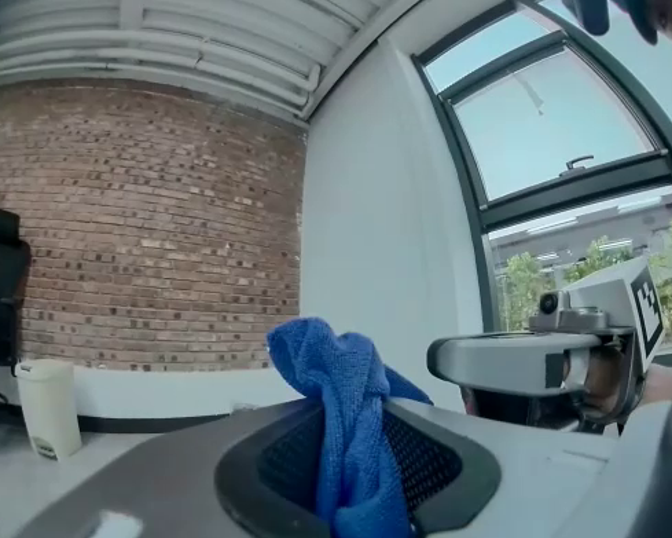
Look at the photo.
How far does the camera sit from the cloth at 353,460? Roughly is fine.
0.07 meters
I'd like the distance from the camera to the point at 282,306. Roughly is fine.
1.43 meters
Tell me how far into the scene the point at 359,164 sits, measured from the camera. Roughly is fine.
1.14 meters
Give me the depth of the point at 447,359. Roughly is fine.
0.10 meters
Camera-to-point at 230,224 range? Roughly is fine.
1.36 meters
Give the depth of the point at 333,198 relative to the camera. Roughly is fine.
1.32 meters
Find the distance between the point at 389,204 and the camera. Roughly is fine.
0.89 meters
